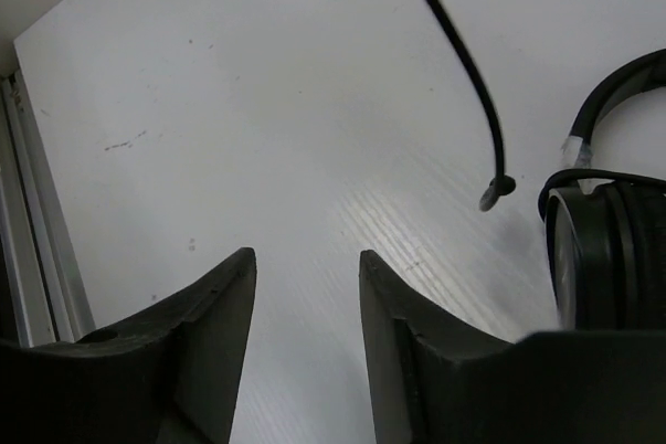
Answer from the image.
1. Work out how far the headphones at (x=605, y=234) is from the camera's viewpoint.
[a] 0.142 meters
[b] 0.279 meters
a
2. how far sideways is the headphones at (x=605, y=234) from the tool tip
[a] 0.100 meters to the left
[b] 0.100 meters to the right
b
